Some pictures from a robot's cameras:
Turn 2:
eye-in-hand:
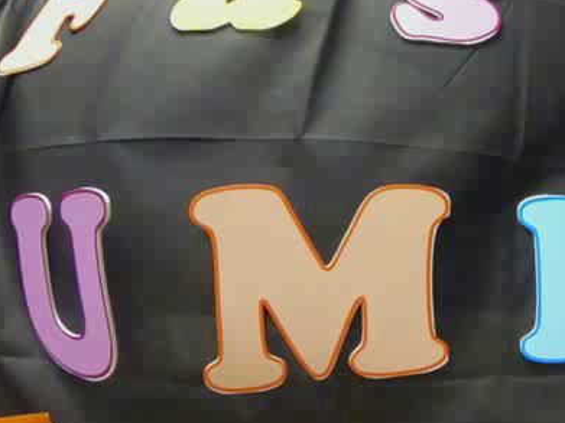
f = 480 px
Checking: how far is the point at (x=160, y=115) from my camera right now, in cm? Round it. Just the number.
72
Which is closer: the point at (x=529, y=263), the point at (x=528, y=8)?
point at (x=529, y=263)
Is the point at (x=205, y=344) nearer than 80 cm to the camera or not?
Yep.
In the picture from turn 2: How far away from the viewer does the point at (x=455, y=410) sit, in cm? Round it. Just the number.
59
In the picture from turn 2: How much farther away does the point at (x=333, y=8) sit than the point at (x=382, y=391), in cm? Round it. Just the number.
14
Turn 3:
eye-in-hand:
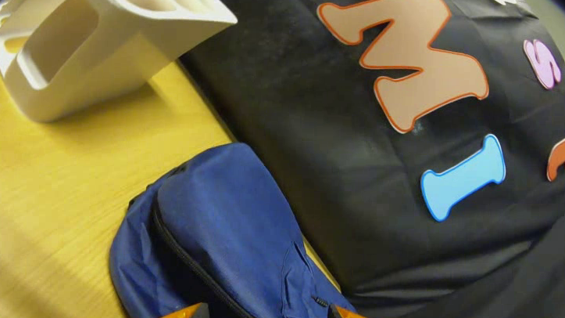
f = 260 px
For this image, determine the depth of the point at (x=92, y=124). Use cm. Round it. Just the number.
20
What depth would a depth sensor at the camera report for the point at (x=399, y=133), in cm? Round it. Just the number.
52
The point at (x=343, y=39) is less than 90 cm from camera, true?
Yep.
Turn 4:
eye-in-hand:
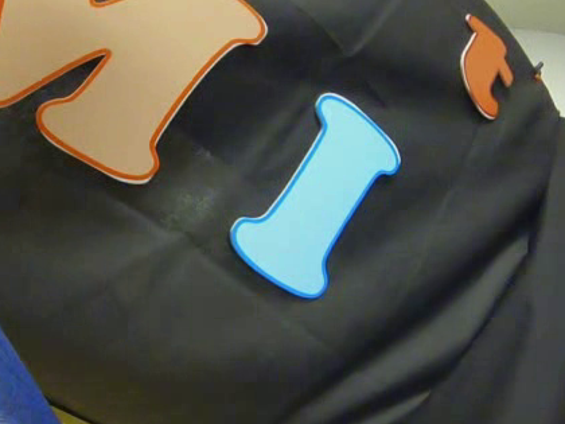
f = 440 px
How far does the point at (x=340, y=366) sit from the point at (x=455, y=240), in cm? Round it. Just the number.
33
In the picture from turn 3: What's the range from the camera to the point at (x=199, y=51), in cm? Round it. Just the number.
54
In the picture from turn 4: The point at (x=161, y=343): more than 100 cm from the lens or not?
Nope.
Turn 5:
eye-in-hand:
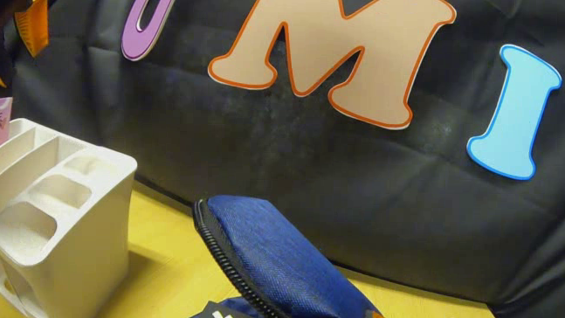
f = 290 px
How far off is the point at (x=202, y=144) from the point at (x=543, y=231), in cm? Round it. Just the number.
75
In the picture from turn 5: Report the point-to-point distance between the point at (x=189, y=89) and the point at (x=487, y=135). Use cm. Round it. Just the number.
56
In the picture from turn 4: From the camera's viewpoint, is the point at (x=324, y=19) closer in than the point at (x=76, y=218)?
Nope.
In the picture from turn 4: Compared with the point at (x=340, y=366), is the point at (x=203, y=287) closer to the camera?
Yep.
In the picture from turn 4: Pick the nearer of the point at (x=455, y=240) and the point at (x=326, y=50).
point at (x=326, y=50)
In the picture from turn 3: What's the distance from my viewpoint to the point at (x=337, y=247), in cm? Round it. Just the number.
62
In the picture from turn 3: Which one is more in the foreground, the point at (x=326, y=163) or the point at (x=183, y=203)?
point at (x=183, y=203)
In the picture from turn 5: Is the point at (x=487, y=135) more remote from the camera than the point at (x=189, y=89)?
Nope.
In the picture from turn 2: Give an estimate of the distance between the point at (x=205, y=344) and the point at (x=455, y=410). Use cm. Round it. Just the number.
39
